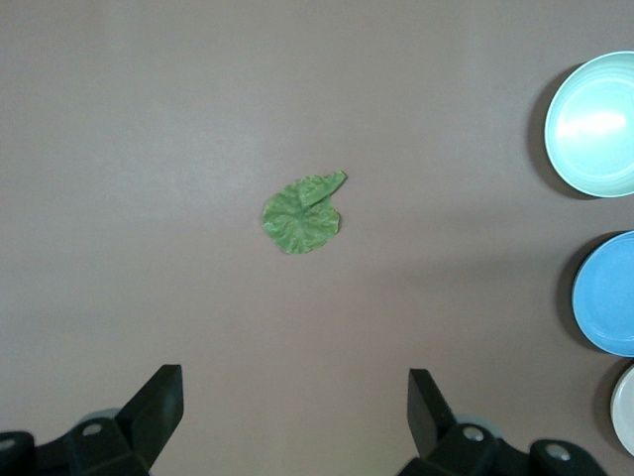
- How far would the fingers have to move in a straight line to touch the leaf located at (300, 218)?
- 0.432 m.
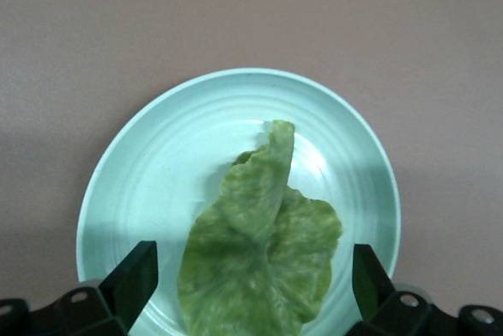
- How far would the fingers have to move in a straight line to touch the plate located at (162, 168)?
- 0.082 m.
